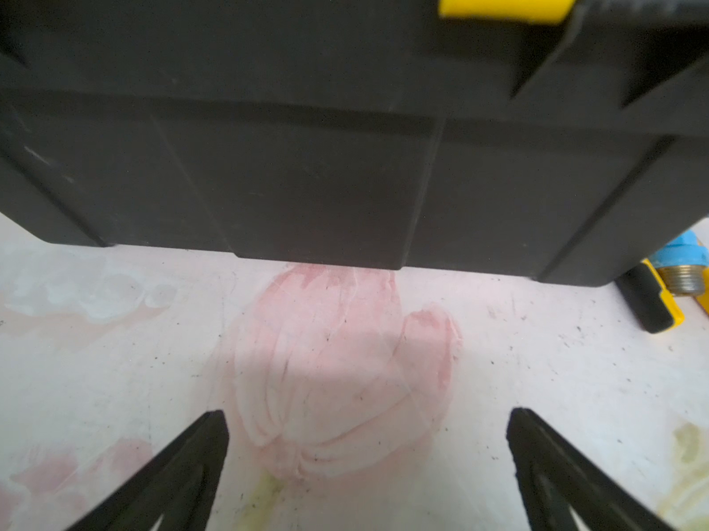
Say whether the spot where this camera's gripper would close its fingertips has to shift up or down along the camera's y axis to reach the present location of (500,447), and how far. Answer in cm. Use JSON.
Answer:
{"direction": "down", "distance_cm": 2.5}

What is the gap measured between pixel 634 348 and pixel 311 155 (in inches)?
7.17

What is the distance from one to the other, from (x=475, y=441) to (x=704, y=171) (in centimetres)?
12.3

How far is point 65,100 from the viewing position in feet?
0.308

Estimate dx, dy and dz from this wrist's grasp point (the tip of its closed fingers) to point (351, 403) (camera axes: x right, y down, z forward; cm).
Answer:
(-0.5, 1.1, 4.1)

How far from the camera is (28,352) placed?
0.497 feet

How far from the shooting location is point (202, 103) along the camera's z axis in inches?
3.52

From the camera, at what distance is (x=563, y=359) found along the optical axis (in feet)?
0.479

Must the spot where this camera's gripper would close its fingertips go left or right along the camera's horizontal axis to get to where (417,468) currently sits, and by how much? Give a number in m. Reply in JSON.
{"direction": "right", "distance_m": 0.022}

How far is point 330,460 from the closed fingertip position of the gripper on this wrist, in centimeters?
4.3

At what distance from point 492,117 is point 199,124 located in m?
0.088

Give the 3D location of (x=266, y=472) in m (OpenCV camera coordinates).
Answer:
(-0.036, 0.079, 0.125)

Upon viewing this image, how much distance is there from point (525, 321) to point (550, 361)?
0.021 meters

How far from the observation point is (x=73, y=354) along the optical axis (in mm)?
151

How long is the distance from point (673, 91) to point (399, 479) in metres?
0.143

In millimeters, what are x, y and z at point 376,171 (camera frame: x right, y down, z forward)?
(8, -32, 108)

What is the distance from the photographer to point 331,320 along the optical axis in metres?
0.158

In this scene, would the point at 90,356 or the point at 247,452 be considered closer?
the point at 247,452

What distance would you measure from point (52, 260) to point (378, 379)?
19.6 cm

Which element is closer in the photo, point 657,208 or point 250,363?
point 657,208

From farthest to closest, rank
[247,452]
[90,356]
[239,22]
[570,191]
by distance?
[90,356]
[247,452]
[570,191]
[239,22]

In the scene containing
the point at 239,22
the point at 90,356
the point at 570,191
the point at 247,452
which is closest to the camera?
the point at 239,22

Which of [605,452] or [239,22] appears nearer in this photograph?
[239,22]

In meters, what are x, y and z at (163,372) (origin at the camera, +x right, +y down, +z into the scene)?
(-0.090, 0.047, 0.146)

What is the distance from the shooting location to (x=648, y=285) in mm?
150

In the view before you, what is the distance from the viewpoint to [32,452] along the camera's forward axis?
0.427 ft

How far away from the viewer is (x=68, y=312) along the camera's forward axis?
0.162m
